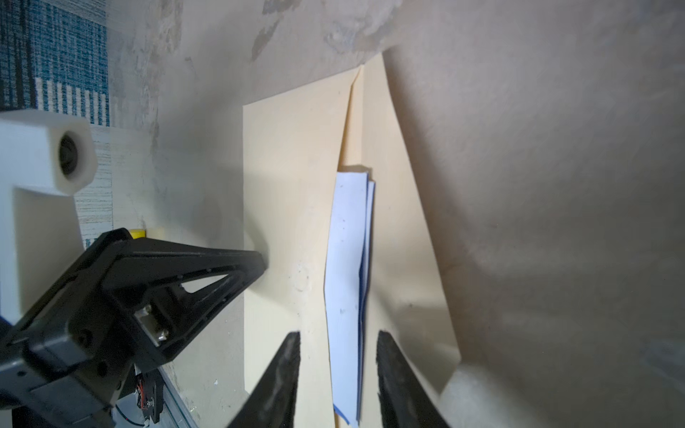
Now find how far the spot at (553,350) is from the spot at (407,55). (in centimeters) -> About 11.8 cm.
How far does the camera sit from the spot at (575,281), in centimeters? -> The camera is 7.6 cm from the spot at (575,281).
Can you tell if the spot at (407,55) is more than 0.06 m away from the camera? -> Yes
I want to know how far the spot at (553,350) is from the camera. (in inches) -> Maybe 3.2 in.
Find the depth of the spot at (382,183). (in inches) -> Around 4.6 in.
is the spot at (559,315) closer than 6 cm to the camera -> No
